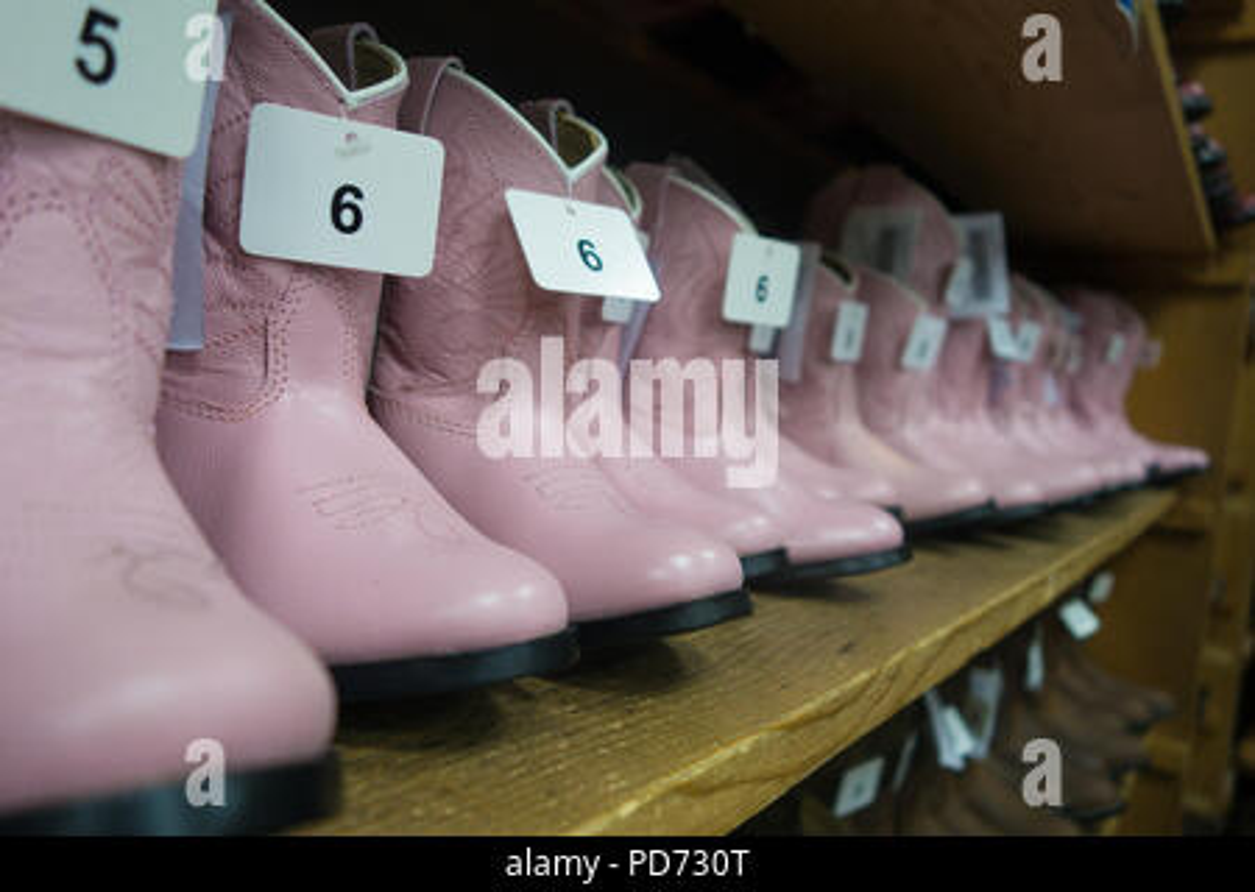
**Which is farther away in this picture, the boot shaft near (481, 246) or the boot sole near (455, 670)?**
the boot shaft

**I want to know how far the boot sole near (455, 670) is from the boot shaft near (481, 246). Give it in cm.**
15.0 centimeters

